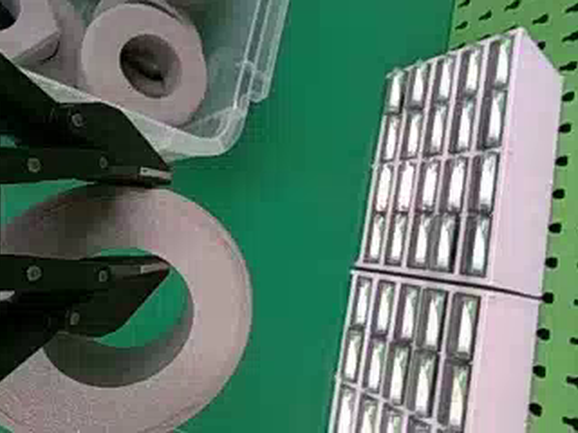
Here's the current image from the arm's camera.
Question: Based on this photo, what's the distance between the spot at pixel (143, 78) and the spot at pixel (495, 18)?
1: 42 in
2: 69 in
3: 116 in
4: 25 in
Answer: 4: 25 in

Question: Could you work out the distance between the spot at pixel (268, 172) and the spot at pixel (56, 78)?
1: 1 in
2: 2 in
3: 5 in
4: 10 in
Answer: 4: 10 in

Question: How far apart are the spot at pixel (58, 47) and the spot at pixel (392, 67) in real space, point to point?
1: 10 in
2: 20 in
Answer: 2: 20 in

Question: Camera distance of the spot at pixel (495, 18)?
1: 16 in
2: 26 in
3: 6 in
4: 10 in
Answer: 2: 26 in

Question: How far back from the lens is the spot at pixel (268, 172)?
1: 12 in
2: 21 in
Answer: 2: 21 in

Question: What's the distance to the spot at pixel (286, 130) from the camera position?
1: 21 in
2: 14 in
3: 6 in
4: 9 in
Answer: 1: 21 in

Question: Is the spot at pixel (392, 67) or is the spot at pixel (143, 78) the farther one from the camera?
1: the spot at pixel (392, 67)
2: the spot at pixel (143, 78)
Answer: 1: the spot at pixel (392, 67)

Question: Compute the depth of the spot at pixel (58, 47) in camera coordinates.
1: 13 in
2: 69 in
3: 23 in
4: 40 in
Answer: 1: 13 in

